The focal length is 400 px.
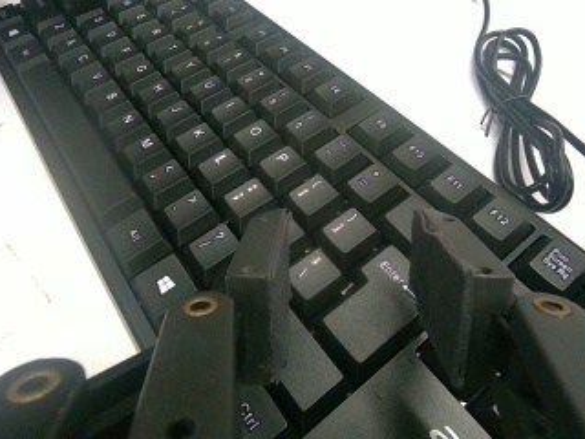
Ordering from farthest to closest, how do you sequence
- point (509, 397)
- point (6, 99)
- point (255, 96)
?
point (6, 99), point (255, 96), point (509, 397)

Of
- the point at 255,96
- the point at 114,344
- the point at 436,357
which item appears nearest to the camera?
the point at 436,357

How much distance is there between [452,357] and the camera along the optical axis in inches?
2.92

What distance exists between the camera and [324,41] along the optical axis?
228 millimetres

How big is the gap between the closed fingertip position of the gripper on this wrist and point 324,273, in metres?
0.016

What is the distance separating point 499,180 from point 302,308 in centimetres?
10.4

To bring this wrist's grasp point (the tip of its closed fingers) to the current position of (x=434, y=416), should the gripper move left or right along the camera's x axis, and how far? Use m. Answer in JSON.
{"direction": "right", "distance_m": 0.022}

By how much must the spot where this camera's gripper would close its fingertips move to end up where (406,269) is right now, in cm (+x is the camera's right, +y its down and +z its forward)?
(2.0, 0.9, 0.9)

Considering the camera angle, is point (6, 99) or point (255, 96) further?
point (6, 99)

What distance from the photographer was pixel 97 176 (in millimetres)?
158

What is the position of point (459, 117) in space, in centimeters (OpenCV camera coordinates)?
(8.1, -4.9, 18.7)

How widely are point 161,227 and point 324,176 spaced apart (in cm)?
6.2

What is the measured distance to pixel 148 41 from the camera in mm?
204

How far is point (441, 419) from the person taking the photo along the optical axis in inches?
3.99

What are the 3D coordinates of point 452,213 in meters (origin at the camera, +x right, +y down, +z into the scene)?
(0.055, -0.002, 0.132)

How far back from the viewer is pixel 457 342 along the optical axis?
7.2cm

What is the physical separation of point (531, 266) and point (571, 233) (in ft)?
0.157

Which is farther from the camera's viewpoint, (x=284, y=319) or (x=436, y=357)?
(x=436, y=357)

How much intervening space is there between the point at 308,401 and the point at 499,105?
0.152 meters

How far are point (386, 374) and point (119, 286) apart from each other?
3.50 inches

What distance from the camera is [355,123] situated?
162mm

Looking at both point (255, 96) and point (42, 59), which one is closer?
point (255, 96)

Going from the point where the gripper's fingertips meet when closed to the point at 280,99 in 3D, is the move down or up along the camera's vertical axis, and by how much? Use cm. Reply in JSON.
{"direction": "up", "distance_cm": 5.7}

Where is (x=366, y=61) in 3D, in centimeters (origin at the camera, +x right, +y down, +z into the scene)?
(4.1, -8.7, 21.6)

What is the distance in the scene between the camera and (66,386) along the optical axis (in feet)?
0.191

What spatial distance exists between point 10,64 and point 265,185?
16.2cm

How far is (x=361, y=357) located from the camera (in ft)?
0.357
